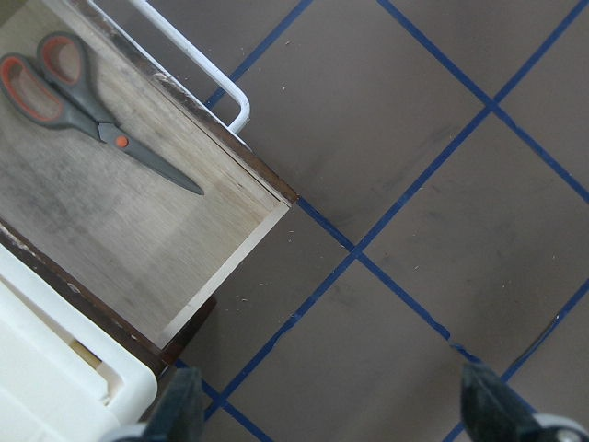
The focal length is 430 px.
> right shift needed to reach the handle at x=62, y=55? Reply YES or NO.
NO
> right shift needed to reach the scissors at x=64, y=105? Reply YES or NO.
NO
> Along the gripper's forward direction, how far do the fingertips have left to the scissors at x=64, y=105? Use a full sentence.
Only counting the approach direction, the scissors at x=64, y=105 is forward of the fingertip plane by 0.213 m.
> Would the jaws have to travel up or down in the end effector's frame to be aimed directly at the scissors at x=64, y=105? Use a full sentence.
For pointing at the scissors at x=64, y=105, the required vertical shift in the gripper's own frame is up.
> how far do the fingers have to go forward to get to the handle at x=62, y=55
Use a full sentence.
The approach depth from the fingertips to the handle at x=62, y=55 is about 0.227 m.
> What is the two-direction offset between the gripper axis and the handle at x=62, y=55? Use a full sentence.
The alignment correction needed for the handle at x=62, y=55 in the gripper's own frame is 0.217 m left and 0.180 m up.
